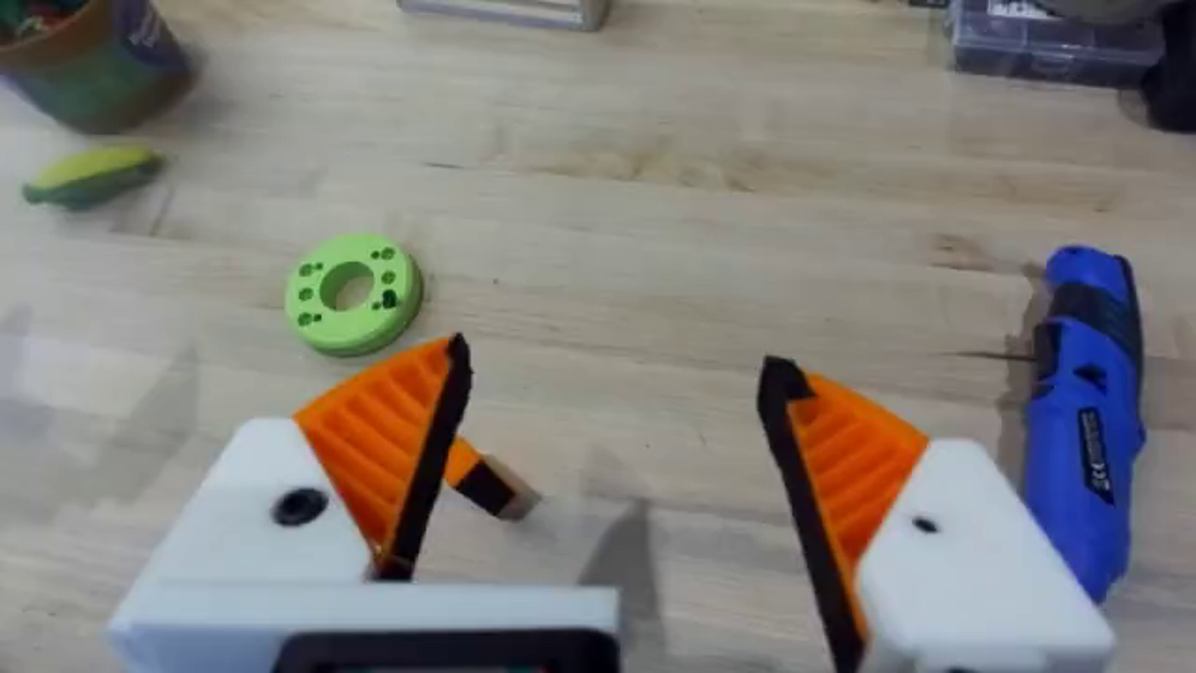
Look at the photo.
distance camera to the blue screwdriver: 35.2 cm
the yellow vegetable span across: 4.1 cm
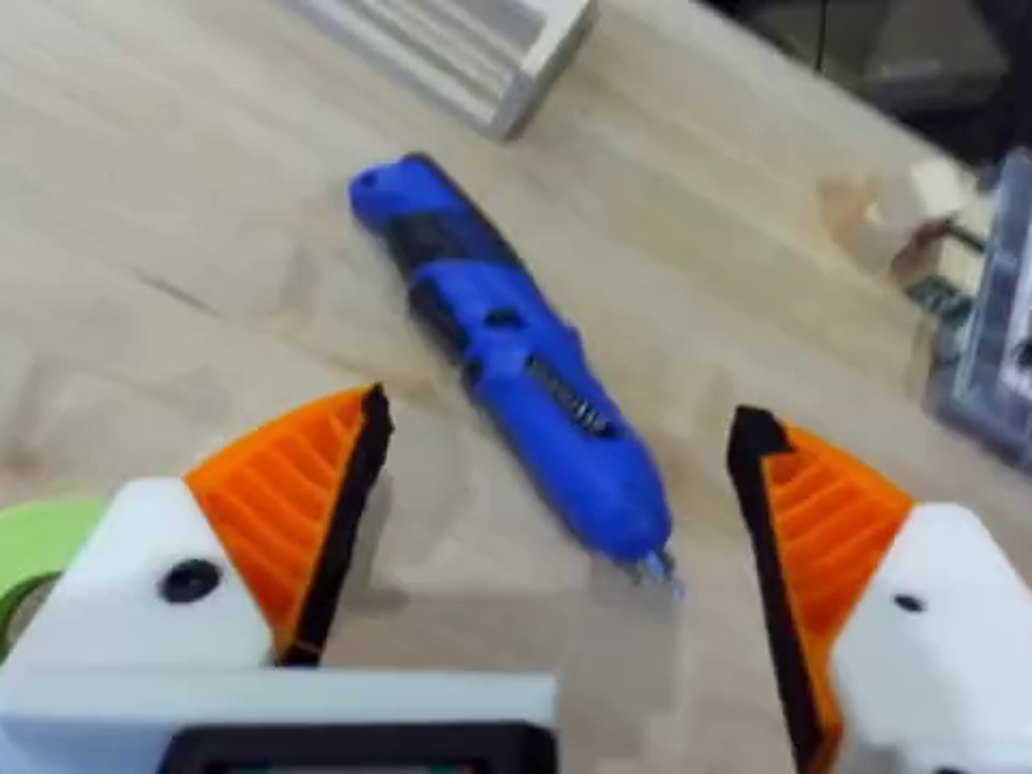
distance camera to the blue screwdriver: 32.1 cm
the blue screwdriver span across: 5.2 cm
